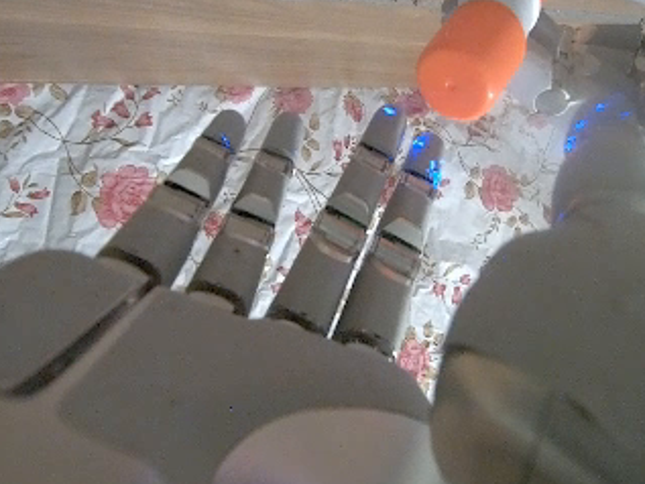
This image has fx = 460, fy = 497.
<question>1000 millimetres: is the surface at (108, 31) farther than that from the camera? True or false?</question>
<answer>false</answer>
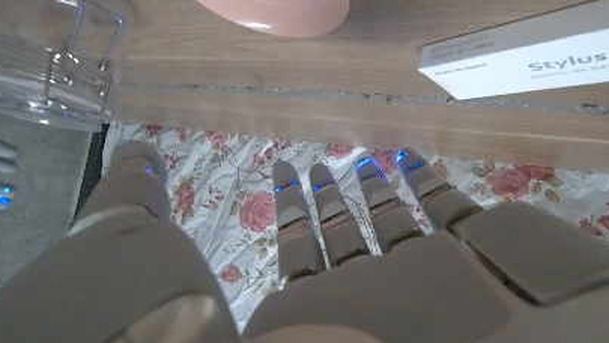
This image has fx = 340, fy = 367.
<question>1200 millimetres: is the surface at (239, 274) farther than that from the camera? True or false?</question>
<answer>false</answer>
